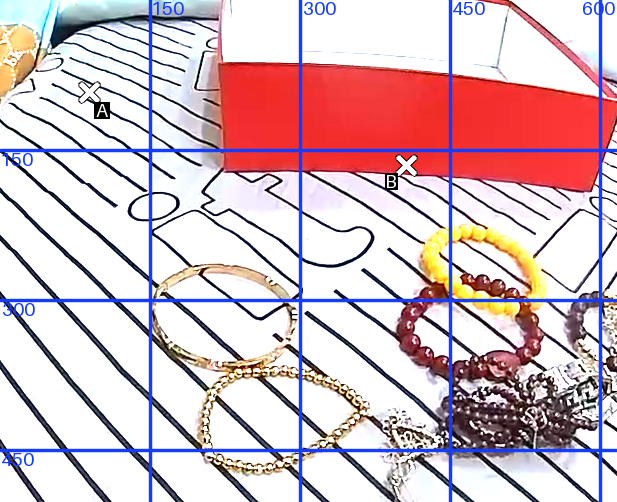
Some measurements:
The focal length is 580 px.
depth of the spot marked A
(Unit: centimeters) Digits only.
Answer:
38.4
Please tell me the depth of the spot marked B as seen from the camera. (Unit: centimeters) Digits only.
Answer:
31.5
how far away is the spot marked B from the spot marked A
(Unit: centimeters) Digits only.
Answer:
22.9
